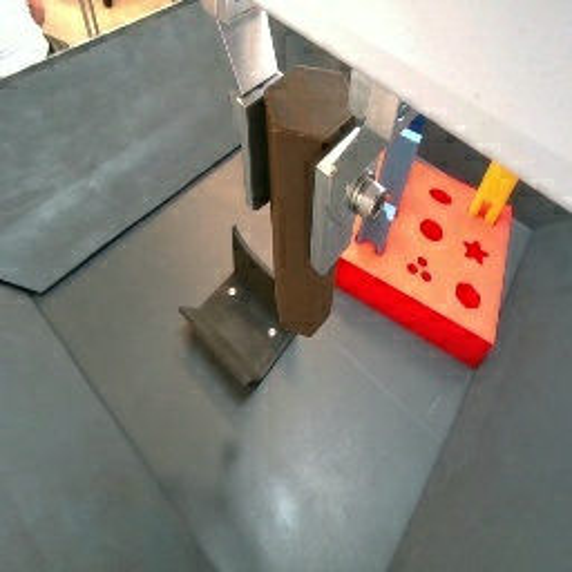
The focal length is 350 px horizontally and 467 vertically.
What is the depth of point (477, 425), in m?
0.405
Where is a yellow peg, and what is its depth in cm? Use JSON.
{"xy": [497, 184], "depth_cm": 50.8}
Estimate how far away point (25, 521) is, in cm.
27.5
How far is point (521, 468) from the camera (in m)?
0.341
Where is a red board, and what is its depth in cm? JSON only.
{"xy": [439, 273], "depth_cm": 48.6}
